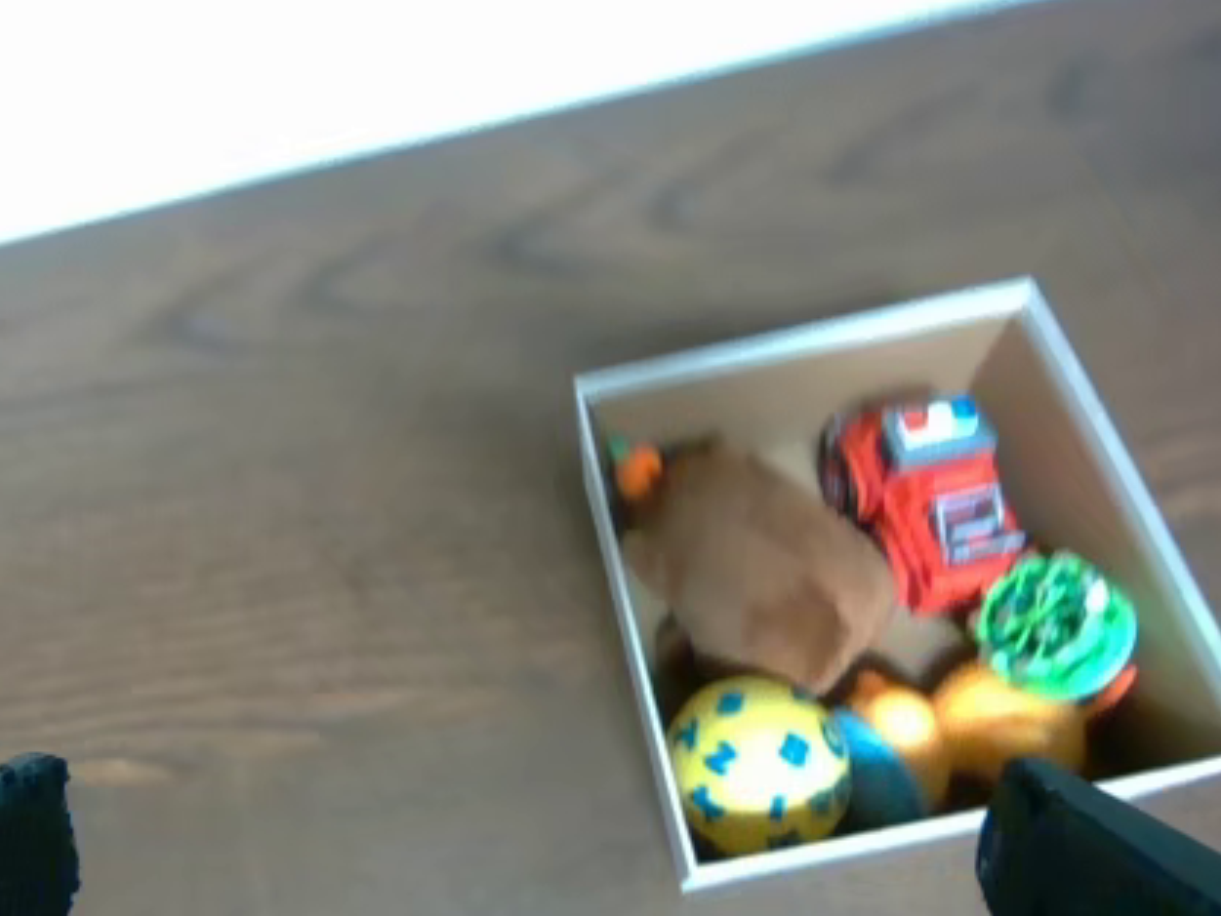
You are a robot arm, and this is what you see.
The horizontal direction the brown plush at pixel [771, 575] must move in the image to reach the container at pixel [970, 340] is right.
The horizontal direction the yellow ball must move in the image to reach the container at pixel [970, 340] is right.
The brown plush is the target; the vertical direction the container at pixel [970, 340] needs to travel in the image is down.
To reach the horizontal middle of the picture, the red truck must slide left.
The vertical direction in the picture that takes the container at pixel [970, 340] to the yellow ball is down.
